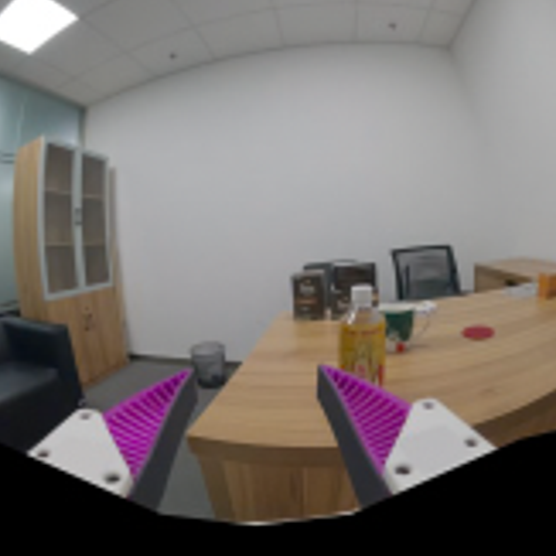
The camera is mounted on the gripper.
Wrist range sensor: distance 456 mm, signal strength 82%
What depth would a depth sensor at the camera report for the small cup at pixel (209, 363), in meters? Answer: 1.96
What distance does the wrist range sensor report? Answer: 456 mm
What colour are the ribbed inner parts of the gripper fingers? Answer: Bright magenta
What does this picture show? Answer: It shows an office with a wooden desk that has several items on it, along with a cabinet, seating and a waste bin, seen from behind a two-fingered gripper.
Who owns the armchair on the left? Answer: I can't tell from the photo who owns it.
Tell me the distance between the camera and the point at pixel (472, 370). Give it in meters. Answer: 0.42
